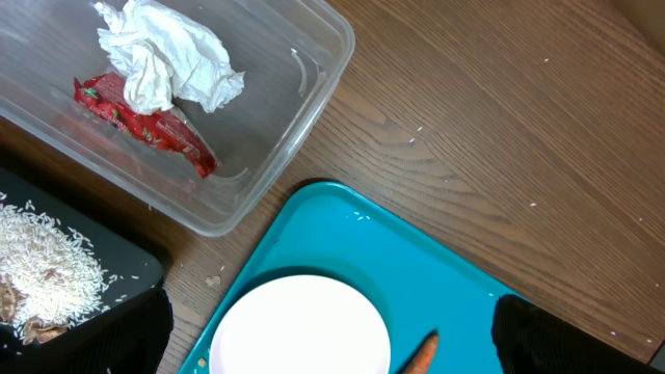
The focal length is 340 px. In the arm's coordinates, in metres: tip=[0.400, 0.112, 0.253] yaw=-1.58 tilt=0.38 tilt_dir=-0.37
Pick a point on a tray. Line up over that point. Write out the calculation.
Tray: pixel (336, 238)
Going straight down, the gripper lands at: (297, 196)
Offset right in the picture: about 0.041 m
Offset up in the picture: about -0.046 m
Picture right, in the arm's axes = (cos(yaw), sin(yaw)) = (cos(-1.58), sin(-1.58)) = (-0.009, -1.000)
Picture up, in the arm's axes = (-sin(yaw), cos(yaw)) = (1.000, -0.009)
Move = offset right * picture right + offset up * picture up = 0.041 * (-0.009, -1.000) + (-0.046) * (1.000, -0.009) = (-0.046, -0.041) m
Goal = tip + move = (0.400, 0.112) + (-0.046, -0.041) = (0.354, 0.071) m
Distance to move = sqrt((-0.046)^2 + (-0.041)^2) = 0.062 m
Lined up already (within 0.02 m)? 0.062 >= 0.02, so no
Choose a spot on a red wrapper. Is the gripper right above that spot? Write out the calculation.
Red wrapper: pixel (160, 129)
Going straight down, the gripper lands at: (297, 196)
Offset right in the picture: about -0.120 m
Offset up in the picture: about 0.063 m
Picture right, in the arm's axes = (cos(yaw), sin(yaw)) = (cos(-1.58), sin(-1.58)) = (-0.009, -1.000)
Picture up, in the arm's axes = (-sin(yaw), cos(yaw)) = (1.000, -0.009)
Move = offset right * picture right + offset up * picture up = -0.120 * (-0.009, -1.000) + 0.063 * (1.000, -0.009) = (0.064, 0.119) m
Goal = tip + move = (0.400, 0.112) + (0.064, 0.119) = (0.464, 0.231) m
Distance to move = sqrt(0.064^2 + 0.119^2) = 0.135 m
Lined up (within 0.02 m)? 0.135 >= 0.02, so no
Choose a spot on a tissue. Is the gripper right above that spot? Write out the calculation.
Tissue: pixel (167, 52)
Going straight down, the gripper lands at: (297, 196)
Offset right in the picture: about -0.109 m
Offset up in the picture: about 0.126 m
Picture right, in the arm's axes = (cos(yaw), sin(yaw)) = (cos(-1.58), sin(-1.58)) = (-0.009, -1.000)
Picture up, in the arm's axes = (-sin(yaw), cos(yaw)) = (1.000, -0.009)
Move = offset right * picture right + offset up * picture up = -0.109 * (-0.009, -1.000) + 0.126 * (1.000, -0.009) = (0.127, 0.108) m
Goal = tip + move = (0.400, 0.112) + (0.127, 0.108) = (0.527, 0.220) m
Distance to move = sqrt(0.127^2 + 0.108^2) = 0.167 m
Lined up (within 0.02 m)? 0.167 >= 0.02, so no
